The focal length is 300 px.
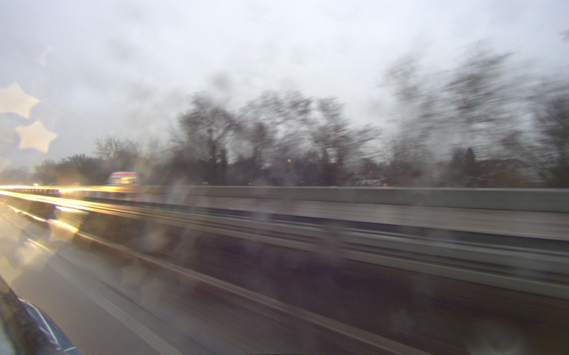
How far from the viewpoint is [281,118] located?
27143mm

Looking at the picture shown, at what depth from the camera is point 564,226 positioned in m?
2.53

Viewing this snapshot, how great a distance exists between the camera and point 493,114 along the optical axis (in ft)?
51.3

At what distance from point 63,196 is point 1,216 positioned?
2.99 m

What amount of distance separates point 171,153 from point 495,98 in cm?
3618

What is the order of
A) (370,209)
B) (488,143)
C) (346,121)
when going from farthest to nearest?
1. (346,121)
2. (488,143)
3. (370,209)

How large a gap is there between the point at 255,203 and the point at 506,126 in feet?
54.7

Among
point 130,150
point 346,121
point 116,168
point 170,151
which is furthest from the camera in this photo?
point 116,168

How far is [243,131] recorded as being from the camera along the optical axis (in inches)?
1247

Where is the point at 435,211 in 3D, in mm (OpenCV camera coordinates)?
(1594, 344, 3025)

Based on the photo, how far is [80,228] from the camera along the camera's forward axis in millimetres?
8955

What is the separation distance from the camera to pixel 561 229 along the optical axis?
269cm

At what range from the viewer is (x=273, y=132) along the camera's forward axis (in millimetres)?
25818

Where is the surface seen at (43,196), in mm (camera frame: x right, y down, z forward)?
(-13892, 1147, 17355)

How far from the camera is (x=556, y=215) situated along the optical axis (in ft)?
8.05

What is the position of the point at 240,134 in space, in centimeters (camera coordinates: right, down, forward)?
(-445, -466, 3335)

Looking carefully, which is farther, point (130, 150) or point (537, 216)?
point (130, 150)

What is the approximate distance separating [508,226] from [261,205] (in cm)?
309

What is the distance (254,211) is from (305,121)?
1691 cm

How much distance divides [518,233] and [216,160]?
36.2 m

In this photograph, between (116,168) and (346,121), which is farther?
(116,168)

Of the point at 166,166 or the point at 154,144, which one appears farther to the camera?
the point at 154,144

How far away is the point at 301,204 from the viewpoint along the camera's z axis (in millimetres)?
4118
